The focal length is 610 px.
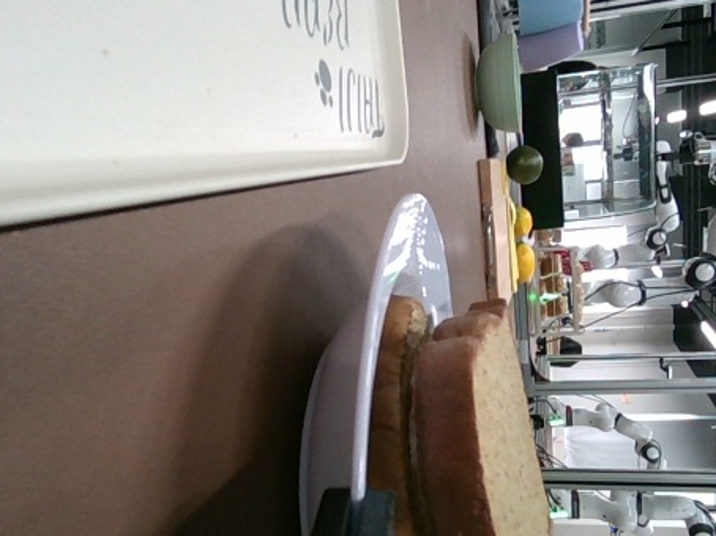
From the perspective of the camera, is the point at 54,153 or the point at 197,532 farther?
the point at 197,532

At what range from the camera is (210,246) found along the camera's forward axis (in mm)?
173

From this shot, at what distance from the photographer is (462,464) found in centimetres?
17.4

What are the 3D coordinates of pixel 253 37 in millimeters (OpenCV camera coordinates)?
(-34, -75, 206)

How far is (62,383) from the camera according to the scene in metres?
0.12

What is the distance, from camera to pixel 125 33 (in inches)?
5.67

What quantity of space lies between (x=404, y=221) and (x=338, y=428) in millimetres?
88

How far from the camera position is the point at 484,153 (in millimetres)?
931

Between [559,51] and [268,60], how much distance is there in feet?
3.31

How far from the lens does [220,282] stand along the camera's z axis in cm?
17.6

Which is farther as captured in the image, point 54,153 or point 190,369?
point 190,369

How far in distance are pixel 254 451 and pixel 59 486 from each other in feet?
0.25

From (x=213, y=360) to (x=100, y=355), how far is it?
1.73 inches

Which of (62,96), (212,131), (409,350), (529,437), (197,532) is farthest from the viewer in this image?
(529,437)

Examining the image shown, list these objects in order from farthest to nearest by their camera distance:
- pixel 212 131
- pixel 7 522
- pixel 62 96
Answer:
1. pixel 212 131
2. pixel 62 96
3. pixel 7 522

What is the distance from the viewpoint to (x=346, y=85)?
0.30 meters

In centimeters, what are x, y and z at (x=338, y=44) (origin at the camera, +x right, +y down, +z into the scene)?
(-0.9, -10.2, 28.9)

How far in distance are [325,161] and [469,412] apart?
0.12m

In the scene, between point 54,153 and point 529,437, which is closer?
point 54,153

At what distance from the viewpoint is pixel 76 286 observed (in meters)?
0.12

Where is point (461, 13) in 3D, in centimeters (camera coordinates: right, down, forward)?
(12.5, -30.4, 74.7)

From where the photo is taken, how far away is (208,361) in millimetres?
167

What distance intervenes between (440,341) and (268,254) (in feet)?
0.21
